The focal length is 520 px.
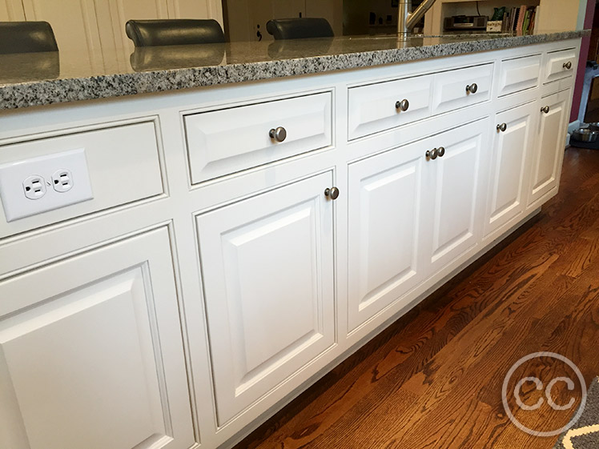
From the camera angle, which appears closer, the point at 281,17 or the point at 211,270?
the point at 211,270

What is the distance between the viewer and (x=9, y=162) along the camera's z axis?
0.66 meters

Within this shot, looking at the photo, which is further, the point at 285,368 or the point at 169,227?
the point at 285,368

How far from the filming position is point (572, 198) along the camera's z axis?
2836 mm

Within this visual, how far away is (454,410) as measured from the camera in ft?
4.34

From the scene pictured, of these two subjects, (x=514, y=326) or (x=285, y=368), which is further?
(x=514, y=326)

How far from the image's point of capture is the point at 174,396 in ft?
3.17

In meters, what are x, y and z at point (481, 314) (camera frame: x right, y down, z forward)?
(0.62, 0.30, 1.76)

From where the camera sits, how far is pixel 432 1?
6.95ft

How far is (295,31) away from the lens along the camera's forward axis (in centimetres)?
226

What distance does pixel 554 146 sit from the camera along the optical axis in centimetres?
240

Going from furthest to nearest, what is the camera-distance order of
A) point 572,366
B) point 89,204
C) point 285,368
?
1. point 572,366
2. point 285,368
3. point 89,204

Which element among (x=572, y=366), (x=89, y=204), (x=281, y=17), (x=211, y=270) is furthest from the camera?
(x=281, y=17)

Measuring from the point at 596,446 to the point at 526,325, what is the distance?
1.77 ft

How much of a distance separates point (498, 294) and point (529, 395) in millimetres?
578

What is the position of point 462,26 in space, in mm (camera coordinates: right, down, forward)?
(1267, -1538, 4047)

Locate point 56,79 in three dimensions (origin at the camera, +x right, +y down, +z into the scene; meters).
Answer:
(-0.32, -0.19, 0.68)

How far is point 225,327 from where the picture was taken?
102 centimetres

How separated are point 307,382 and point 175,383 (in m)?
0.50

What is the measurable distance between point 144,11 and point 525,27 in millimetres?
2634

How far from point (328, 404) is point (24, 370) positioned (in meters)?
0.82

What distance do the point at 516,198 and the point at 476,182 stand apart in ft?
1.52

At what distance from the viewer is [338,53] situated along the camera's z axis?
112 centimetres
